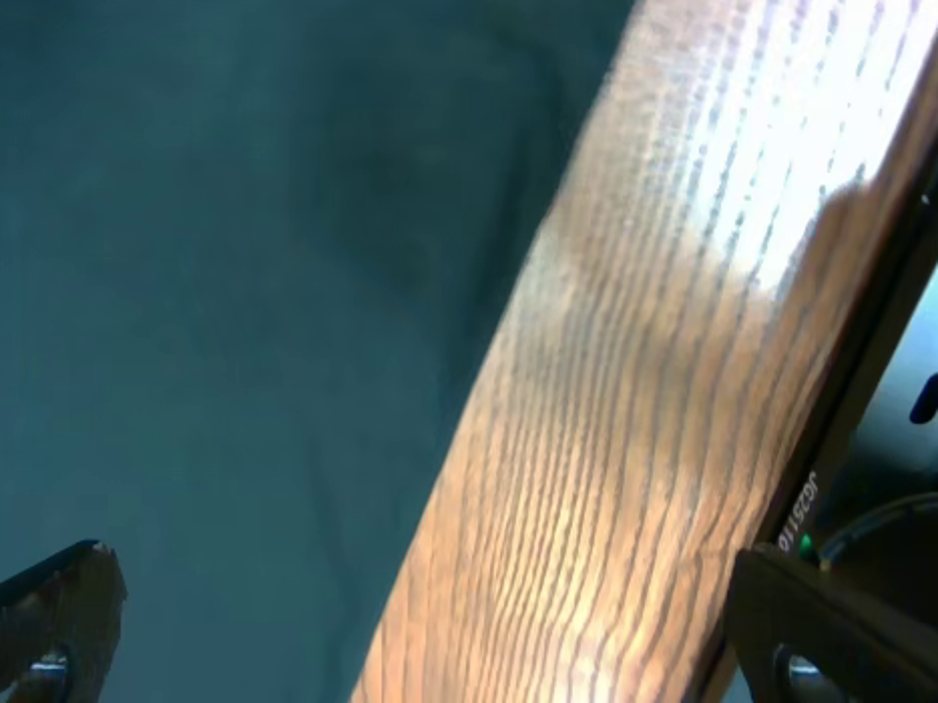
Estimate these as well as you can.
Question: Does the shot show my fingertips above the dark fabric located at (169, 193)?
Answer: No.

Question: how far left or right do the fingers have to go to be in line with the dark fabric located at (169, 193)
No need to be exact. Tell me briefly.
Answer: It's 0.08 m left.

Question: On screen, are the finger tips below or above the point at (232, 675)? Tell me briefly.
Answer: The finger tips appear above the point at (232, 675) in the picture.

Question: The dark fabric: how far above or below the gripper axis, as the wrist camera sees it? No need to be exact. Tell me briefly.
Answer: Should be 0.03 m up.

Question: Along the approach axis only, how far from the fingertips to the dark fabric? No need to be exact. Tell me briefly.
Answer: Looks like 0.12 m.

